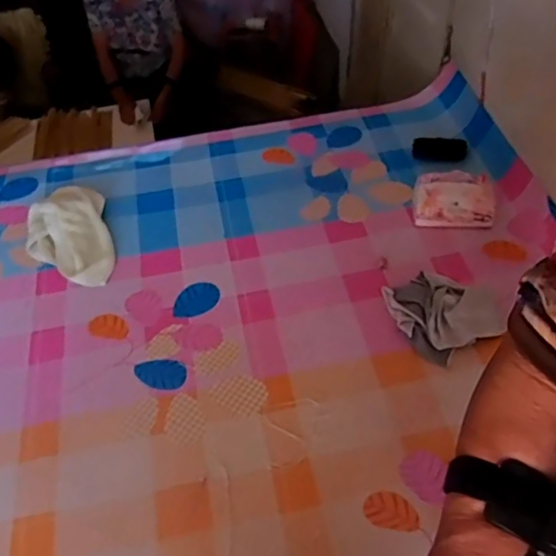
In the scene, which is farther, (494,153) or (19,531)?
(494,153)

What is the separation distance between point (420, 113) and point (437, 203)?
0.993 ft

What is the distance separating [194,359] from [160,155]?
511 mm

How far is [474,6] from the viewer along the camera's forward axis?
1.048m

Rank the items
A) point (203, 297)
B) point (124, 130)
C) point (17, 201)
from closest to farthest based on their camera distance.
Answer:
point (203, 297) < point (17, 201) < point (124, 130)

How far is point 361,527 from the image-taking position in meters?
0.750

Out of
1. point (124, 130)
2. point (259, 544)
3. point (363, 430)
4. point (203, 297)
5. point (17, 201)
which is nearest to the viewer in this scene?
point (259, 544)

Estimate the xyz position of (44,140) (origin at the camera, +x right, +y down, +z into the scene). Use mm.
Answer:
(-801, -470, 1940)

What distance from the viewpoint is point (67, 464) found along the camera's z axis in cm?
82.0

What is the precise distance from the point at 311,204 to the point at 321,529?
2.021ft

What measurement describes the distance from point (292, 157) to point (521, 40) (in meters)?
0.483

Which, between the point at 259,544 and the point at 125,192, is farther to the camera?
the point at 125,192

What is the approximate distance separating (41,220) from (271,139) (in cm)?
49.7

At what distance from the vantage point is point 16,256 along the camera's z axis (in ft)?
3.496

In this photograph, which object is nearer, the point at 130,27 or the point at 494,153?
the point at 494,153

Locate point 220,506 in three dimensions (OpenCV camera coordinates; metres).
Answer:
(-0.078, 0.313, 0.775)

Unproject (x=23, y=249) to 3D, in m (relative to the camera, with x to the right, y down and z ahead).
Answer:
(-0.483, -0.055, 1.074)

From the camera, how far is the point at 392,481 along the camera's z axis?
2.575 feet

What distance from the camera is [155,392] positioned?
0.883 metres

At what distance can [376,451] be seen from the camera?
0.815 meters

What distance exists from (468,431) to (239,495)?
0.521 m

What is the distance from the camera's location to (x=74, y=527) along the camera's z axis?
0.768 metres

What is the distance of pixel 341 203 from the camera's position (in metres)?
1.115
